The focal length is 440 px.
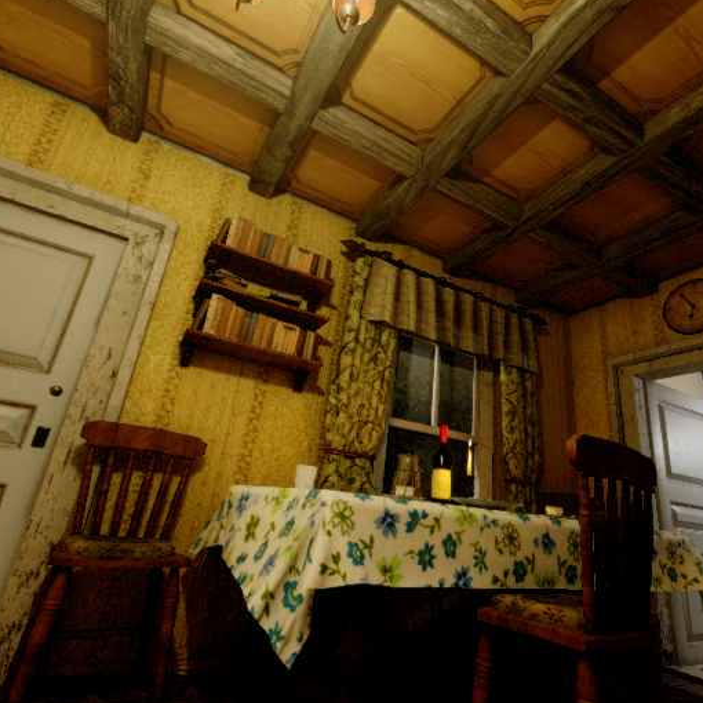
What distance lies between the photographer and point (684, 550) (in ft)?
6.60

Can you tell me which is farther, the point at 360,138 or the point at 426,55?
the point at 360,138

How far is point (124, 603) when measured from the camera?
2.23 m

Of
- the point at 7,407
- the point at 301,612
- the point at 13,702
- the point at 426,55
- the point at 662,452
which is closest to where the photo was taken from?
the point at 301,612

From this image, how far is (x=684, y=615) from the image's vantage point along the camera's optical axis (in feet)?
10.2

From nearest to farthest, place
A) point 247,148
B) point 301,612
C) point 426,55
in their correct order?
point 301,612 → point 426,55 → point 247,148

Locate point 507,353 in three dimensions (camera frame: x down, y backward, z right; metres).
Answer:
(0.02, -3.56, 1.31)

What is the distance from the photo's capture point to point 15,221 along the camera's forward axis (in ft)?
8.13

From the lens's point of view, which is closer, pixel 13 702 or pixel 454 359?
pixel 13 702

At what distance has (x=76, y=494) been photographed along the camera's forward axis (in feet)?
7.40

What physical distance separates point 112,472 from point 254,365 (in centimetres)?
94

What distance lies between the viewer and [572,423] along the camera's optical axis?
3988 mm

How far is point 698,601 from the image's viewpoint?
3191mm

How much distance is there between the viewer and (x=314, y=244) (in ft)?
10.6

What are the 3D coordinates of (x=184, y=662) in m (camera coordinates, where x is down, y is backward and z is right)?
(1.53, -2.27, -0.81)

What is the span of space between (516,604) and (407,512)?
1.46ft

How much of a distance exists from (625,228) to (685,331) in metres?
1.02

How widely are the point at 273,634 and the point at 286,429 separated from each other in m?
1.64

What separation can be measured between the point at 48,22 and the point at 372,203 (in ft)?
6.47

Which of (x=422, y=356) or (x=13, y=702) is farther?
(x=422, y=356)

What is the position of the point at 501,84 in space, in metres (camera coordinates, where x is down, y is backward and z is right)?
(-1.29, -2.07, 0.73)

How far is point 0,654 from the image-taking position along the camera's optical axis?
201 cm

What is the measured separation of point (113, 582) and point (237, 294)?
5.12ft
